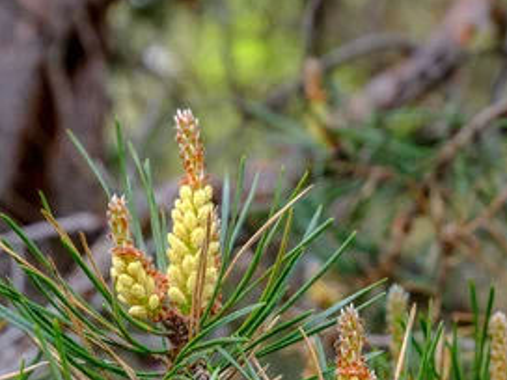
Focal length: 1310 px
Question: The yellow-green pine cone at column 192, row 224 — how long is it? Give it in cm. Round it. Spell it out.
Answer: Five centimetres

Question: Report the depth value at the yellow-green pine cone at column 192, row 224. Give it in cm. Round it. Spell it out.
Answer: Thirty-two centimetres

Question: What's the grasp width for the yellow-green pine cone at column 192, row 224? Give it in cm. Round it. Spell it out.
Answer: One centimetre

